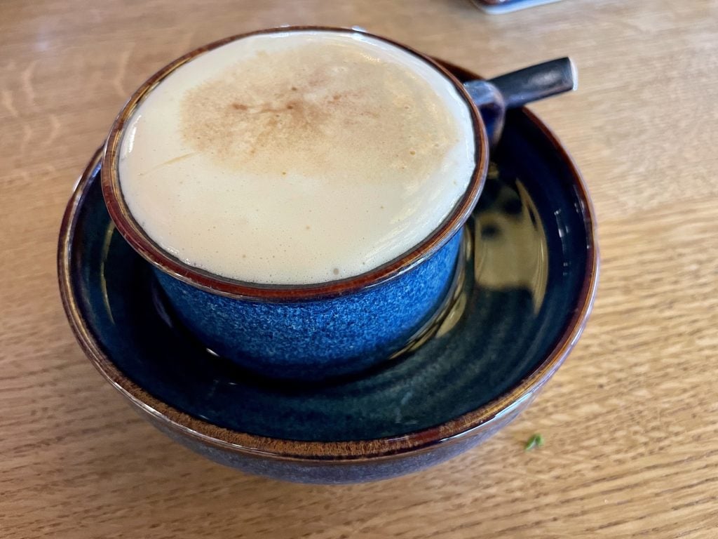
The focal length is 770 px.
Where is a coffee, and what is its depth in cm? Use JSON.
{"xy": [296, 157], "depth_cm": 19.5}
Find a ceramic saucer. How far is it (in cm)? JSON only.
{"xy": [385, 400], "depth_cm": 21.3}
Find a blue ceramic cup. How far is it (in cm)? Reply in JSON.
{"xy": [320, 307], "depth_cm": 18.9}
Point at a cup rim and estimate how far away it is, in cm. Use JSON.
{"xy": [281, 290], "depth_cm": 17.7}
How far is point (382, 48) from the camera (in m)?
0.22
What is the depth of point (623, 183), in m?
0.29
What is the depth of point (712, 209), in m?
0.28
